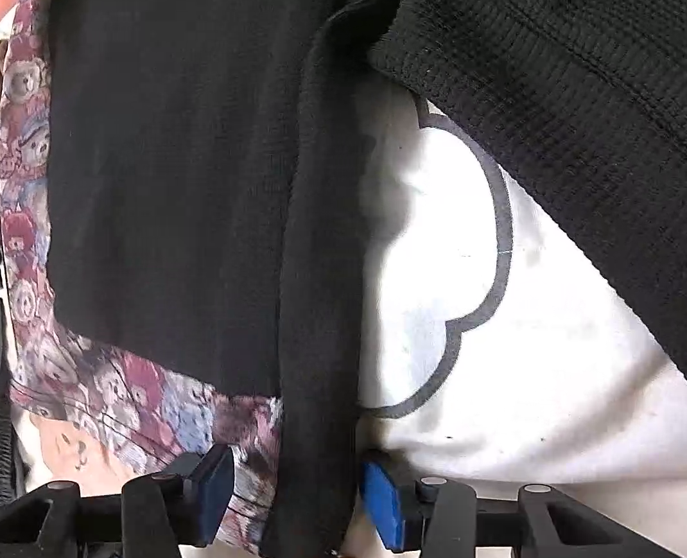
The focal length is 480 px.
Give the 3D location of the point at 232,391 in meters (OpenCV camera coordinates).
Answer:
(-0.042, 0.042, 0.174)

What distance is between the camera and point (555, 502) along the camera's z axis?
8.1cm

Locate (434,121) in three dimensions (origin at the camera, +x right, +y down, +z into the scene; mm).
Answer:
(24, -42, 120)

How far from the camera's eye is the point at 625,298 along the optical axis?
89 mm

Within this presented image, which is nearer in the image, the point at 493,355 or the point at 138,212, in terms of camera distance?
the point at 493,355

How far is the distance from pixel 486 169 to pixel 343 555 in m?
0.14

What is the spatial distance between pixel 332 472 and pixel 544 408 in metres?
0.07

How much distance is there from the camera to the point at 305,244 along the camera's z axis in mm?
130

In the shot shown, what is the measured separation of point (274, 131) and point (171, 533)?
0.392 feet

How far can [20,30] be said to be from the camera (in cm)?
28.3

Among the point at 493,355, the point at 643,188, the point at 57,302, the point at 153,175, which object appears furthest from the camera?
the point at 57,302

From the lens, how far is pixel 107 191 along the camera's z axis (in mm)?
225

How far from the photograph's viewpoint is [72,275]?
0.25 m

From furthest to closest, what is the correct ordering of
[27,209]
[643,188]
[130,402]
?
[27,209], [130,402], [643,188]

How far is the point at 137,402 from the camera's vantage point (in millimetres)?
231

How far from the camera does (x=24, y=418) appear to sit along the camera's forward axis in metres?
0.39

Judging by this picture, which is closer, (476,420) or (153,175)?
(476,420)

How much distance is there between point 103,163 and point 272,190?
14.0 centimetres

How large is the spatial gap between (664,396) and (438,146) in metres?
0.08

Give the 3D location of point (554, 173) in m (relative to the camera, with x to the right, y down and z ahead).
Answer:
(0.046, -0.024, 0.096)

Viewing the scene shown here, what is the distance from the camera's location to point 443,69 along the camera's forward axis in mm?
107

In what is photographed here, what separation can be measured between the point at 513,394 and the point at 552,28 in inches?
3.50
